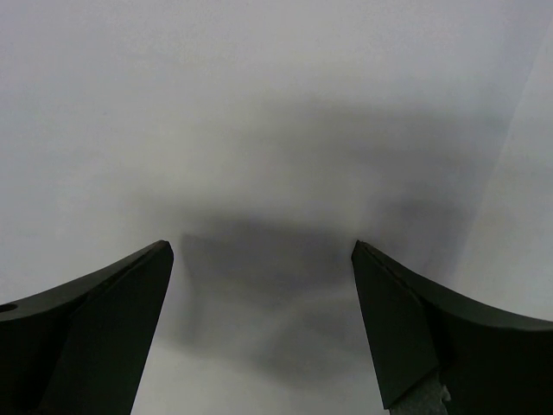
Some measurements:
The distance between the lens and pixel (84, 281) is 96 mm.
The distance between the lens and pixel (158, 144) is 149 mm.
The distance between the lens and pixel (372, 307) is 124 mm.
The distance between the lens and pixel (358, 75) is 131 mm.
The distance between the lens and pixel (252, 111) is 140 mm.
The distance between the lens and pixel (517, 221) is 135 mm.
The scene depth at pixel (416, 347) is 86 mm.
